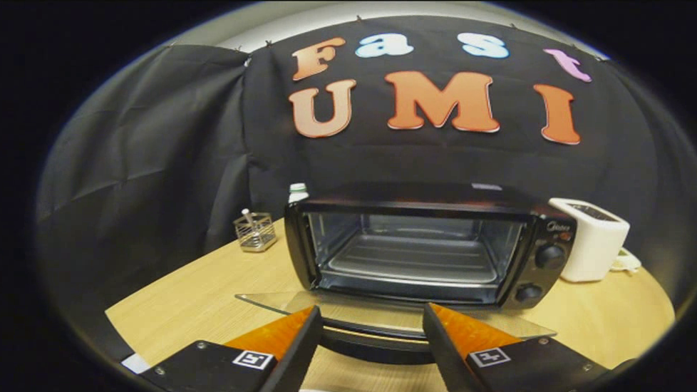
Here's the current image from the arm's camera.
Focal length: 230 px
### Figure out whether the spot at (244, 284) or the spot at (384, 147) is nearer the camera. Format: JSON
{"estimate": "spot at (244, 284)"}

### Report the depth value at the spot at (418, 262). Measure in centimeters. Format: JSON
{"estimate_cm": 31.5}

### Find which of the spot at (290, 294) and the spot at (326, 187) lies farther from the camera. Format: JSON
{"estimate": "spot at (326, 187)"}

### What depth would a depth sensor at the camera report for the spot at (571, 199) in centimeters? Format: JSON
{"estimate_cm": 51.7}

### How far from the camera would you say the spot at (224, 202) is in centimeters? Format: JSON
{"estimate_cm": 92.8}

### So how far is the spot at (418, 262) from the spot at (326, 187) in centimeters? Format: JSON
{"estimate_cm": 64.9}

